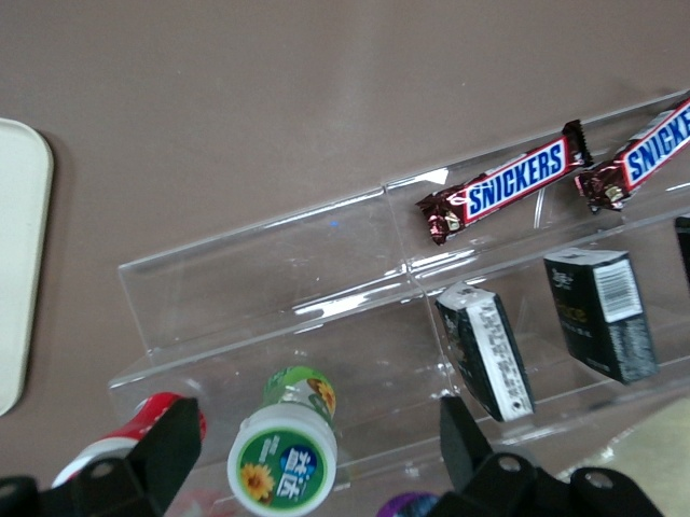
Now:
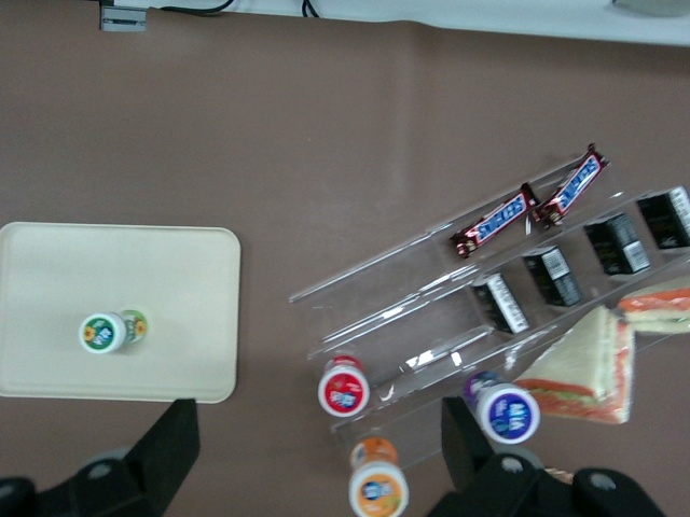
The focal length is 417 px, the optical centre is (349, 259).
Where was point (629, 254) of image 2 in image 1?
out of view
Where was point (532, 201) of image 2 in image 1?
[578, 158]
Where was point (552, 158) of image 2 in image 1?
[625, 91]
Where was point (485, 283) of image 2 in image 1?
[463, 308]
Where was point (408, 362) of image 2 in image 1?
hidden
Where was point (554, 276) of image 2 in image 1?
[610, 316]
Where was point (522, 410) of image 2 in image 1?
out of view
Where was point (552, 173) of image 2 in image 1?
[624, 115]
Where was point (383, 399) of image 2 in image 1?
hidden
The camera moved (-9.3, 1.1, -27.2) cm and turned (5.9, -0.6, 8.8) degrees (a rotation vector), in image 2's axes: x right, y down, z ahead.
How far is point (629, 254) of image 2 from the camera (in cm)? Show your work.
In image 1: out of view, so can't triangulate
Estimated depth ≈ 49.8 cm
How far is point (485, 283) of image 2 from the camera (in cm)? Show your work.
In image 1: (463, 308)
Lens distortion: small
Without the rotation = (463, 308) rotated by (-5.9, 0.6, -8.8) degrees = (479, 333)
Disparity in y = 333 − 283 = 50 px
Pixels from centre = 333 − 259 = 74 px
Depth = (focal length × move down − pixels from centre × move ahead) ÷ disparity = (417 × 1.1 − 74 × (-27.2)) ÷ 50 = (458.7 − (-2012.8)) ÷ 50 = 2471.5 ÷ 50 = 49.4 cm
